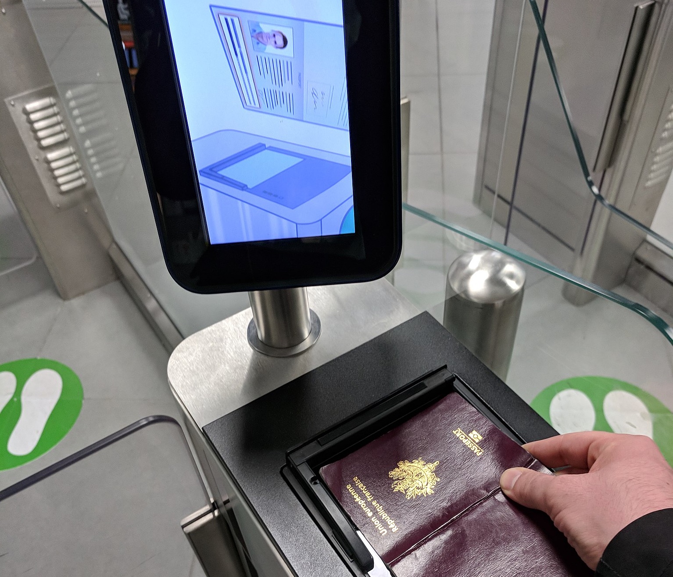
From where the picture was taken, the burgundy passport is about 0.615 metres away.
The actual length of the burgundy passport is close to 0.170 metres.
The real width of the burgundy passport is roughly 0.111 metres.
